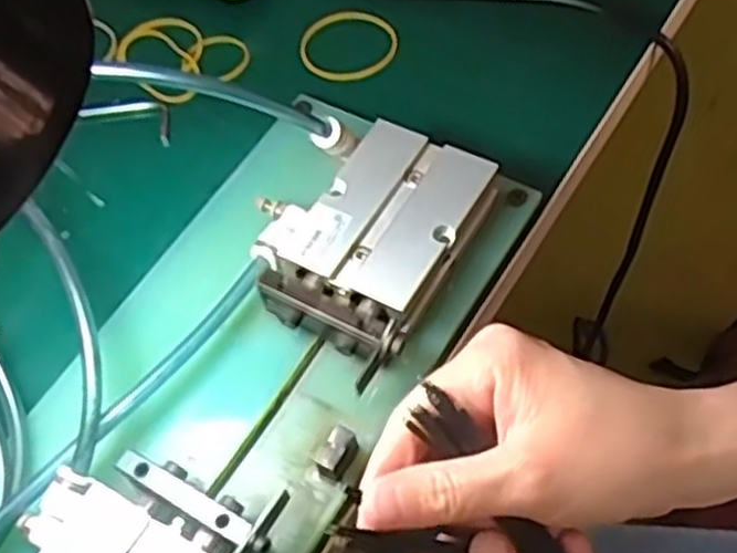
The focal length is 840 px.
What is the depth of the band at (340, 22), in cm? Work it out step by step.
Edge pixels: (298, 47), (399, 47)
Real size ≈ 4.8 cm
Size in the image = 399 - 298 = 101 px
Distance = focal length * real size / size in the image = 840 * 4.8 / 101 = 39.9 cm
